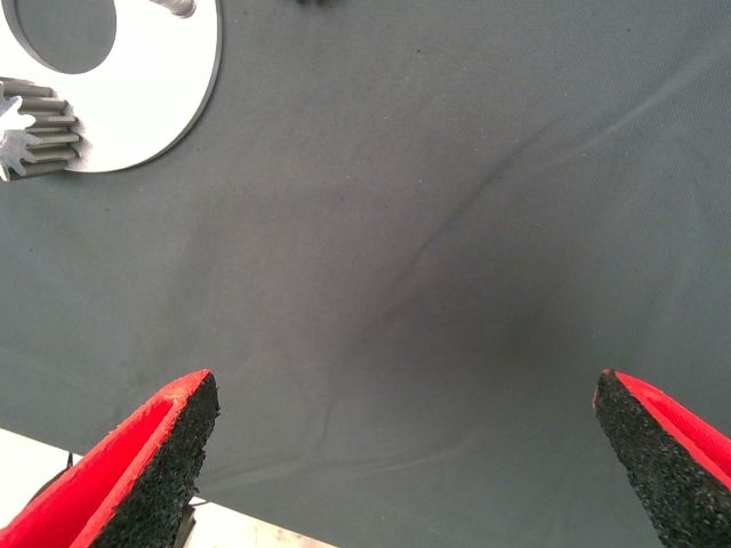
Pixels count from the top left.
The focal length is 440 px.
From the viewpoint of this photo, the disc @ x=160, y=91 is 19.5 cm away.
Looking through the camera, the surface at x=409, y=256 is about 22.5 cm away.
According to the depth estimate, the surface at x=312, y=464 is 27.5 cm from the camera.
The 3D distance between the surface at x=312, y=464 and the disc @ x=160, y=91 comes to 22.2 cm.
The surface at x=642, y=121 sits 19.9 cm from the camera.
